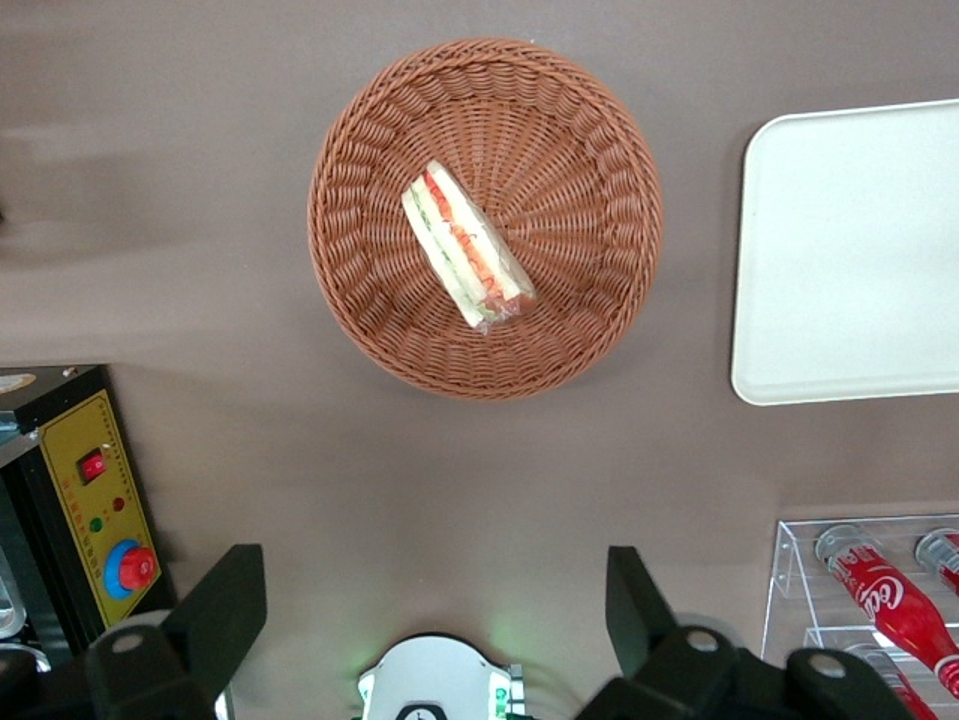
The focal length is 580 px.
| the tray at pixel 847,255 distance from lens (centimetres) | 52.9 |
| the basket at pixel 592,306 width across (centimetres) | 29.0 |
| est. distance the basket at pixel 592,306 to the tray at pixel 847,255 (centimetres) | 23.9 |
